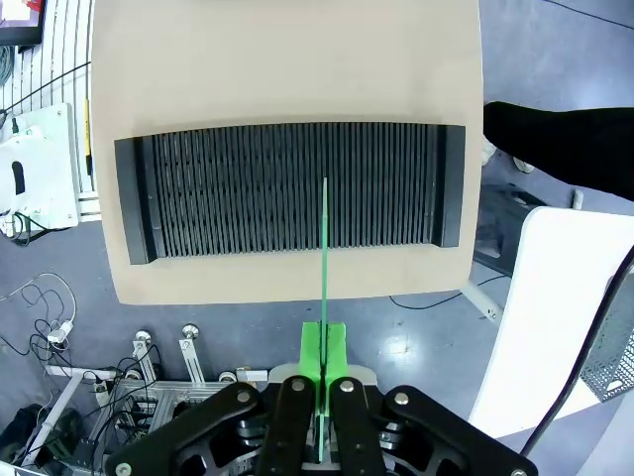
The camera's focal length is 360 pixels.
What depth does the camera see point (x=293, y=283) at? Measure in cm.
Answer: It's roughly 54.5 cm from the lens.
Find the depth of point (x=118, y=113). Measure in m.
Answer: That's 0.437 m.
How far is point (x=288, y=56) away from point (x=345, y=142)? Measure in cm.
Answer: Looks like 14.7 cm.
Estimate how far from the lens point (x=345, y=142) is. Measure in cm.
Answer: Roughly 46.4 cm from the viewpoint.
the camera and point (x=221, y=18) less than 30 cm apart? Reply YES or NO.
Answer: NO.
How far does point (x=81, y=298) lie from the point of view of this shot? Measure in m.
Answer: 1.461 m or so.
